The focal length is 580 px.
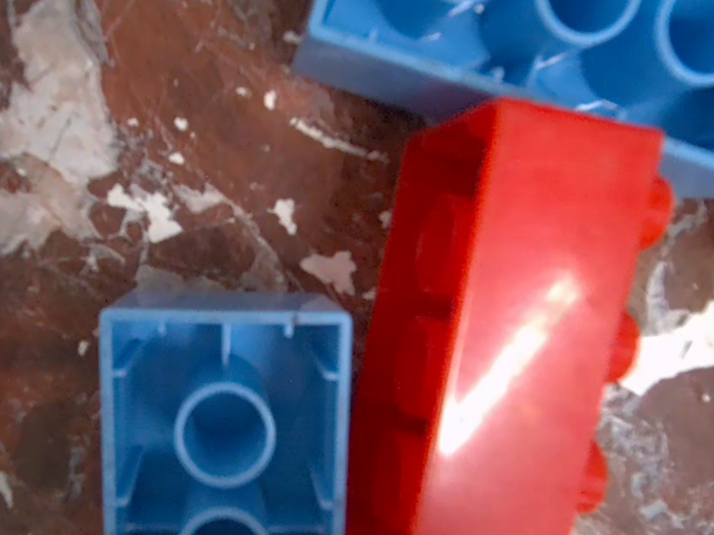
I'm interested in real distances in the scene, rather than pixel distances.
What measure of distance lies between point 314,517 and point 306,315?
29 mm

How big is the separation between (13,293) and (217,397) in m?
0.04

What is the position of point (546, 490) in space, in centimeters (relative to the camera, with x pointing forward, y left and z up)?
(7.5, -2.1, -2.4)

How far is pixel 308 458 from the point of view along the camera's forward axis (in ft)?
0.28

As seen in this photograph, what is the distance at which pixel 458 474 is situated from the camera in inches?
2.84

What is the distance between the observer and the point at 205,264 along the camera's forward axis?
0.307 ft

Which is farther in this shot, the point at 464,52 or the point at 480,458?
the point at 464,52

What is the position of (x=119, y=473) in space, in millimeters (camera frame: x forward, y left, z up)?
(72, 32, -26)

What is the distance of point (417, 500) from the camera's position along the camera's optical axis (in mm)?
72

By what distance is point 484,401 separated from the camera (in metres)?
0.07

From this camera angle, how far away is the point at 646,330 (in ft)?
0.37

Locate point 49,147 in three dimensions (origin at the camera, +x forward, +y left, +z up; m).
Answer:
(0.086, 0.050, 0.018)

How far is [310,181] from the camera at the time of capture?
0.10 m

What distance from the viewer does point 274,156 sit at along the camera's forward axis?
0.10m

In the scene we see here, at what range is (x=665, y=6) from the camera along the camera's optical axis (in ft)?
0.27

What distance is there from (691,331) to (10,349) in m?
0.11

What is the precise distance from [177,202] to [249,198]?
1.2 centimetres

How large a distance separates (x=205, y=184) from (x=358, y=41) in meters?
0.03

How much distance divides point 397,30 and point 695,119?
1.73 inches
